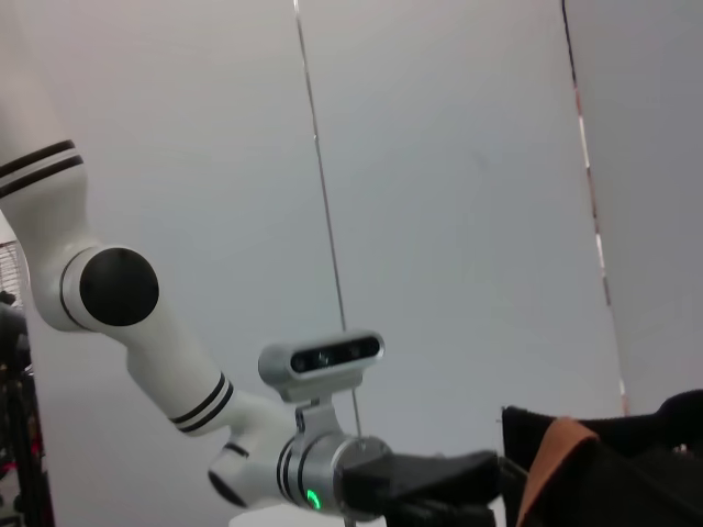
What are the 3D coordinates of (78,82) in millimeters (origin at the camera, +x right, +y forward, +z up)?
(-360, 862, 234)

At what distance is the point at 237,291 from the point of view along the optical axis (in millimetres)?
894

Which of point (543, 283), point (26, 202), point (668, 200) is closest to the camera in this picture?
point (26, 202)

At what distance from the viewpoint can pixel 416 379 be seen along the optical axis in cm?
93.9

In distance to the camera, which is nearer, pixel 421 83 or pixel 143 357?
pixel 143 357

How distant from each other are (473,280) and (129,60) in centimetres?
55.4

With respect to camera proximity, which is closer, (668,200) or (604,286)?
(668,200)

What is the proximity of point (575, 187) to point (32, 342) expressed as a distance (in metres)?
0.776

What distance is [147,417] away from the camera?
2.846ft

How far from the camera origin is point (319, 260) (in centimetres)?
91.6

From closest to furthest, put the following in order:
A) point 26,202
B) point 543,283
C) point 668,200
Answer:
point 26,202, point 668,200, point 543,283

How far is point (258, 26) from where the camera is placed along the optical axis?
90.8 centimetres

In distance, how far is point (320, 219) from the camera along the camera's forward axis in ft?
3.012

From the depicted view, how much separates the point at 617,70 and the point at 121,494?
0.861 metres

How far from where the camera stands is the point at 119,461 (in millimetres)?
859

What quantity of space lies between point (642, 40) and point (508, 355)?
1.495 ft

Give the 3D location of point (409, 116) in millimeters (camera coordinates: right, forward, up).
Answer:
(71, 946, 211)

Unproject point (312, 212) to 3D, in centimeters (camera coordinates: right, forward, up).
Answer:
(-6.4, 91.6, 7.3)

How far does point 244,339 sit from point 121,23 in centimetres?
44.4

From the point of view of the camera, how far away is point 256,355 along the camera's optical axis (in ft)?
2.941

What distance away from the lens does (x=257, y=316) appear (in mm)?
898

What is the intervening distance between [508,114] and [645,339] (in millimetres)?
373
